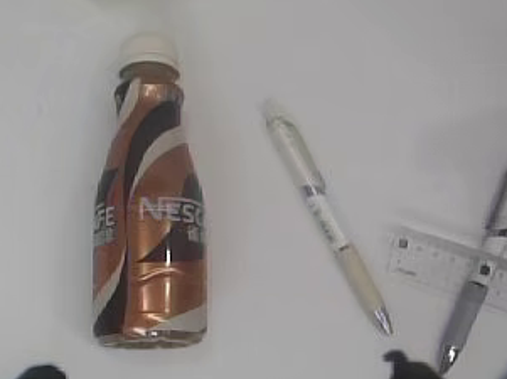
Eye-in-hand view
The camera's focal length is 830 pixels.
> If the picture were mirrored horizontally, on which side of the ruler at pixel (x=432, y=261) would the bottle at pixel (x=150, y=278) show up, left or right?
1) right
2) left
1
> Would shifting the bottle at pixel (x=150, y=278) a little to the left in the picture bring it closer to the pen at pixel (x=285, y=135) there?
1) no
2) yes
1
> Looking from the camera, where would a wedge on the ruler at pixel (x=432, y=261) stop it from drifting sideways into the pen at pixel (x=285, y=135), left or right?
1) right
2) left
2
